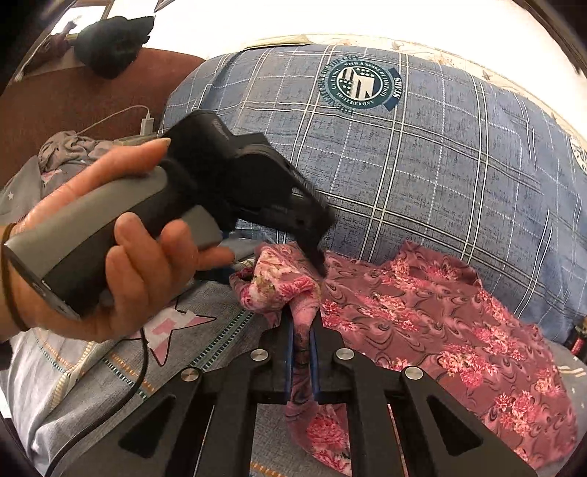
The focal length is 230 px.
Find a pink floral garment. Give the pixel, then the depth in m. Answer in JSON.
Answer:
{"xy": [433, 323], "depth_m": 0.197}

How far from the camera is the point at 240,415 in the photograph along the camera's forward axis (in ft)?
0.17

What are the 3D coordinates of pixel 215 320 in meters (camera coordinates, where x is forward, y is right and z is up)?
(0.200, -0.079, -0.070)

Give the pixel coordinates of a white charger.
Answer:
[148,123]

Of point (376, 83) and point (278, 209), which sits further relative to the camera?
point (376, 83)

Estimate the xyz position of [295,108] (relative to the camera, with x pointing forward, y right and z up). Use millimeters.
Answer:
(318, -2, 230)

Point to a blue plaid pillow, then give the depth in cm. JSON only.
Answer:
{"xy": [422, 147], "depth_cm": 26.2}

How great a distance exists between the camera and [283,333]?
0.319 feet

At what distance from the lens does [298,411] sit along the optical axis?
4.13 inches

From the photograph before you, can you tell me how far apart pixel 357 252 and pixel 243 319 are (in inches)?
7.12

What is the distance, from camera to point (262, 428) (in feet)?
0.37

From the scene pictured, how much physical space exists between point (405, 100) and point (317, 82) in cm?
14.9

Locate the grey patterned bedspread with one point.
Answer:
[92, 378]

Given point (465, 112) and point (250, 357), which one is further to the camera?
point (465, 112)

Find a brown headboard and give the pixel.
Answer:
(73, 103)

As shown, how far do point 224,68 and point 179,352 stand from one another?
20.92 inches

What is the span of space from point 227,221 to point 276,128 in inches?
10.35

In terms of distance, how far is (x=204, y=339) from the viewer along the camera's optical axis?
0.18 meters

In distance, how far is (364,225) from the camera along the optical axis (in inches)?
11.74

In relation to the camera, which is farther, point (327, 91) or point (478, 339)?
point (327, 91)

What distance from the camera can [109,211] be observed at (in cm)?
7.1

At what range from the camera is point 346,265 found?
0.979 ft
